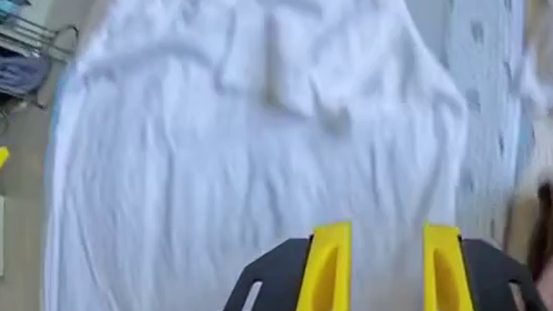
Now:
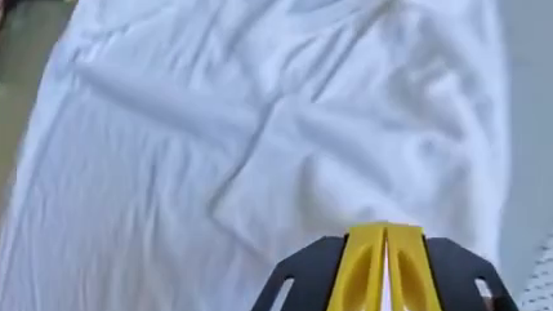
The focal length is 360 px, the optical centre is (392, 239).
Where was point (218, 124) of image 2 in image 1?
[206, 47]
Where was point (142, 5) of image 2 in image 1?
[123, 17]
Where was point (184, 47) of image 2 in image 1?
[166, 21]
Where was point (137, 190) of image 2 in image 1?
[156, 120]
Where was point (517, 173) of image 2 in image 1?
out of view
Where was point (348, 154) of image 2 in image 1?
[298, 16]
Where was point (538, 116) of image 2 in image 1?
out of view
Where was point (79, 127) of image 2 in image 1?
[96, 114]
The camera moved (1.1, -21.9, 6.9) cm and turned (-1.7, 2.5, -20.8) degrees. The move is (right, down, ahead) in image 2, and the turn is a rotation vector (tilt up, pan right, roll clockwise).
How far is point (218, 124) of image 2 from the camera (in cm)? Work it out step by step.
Match in image 1: (206, 47)
Lens distortion: too large to triangulate
Estimated depth ≈ 30.0 cm
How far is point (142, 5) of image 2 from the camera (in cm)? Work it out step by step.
Match in image 1: (123, 17)
Lens distortion: too large to triangulate
Estimated depth ≈ 32.3 cm
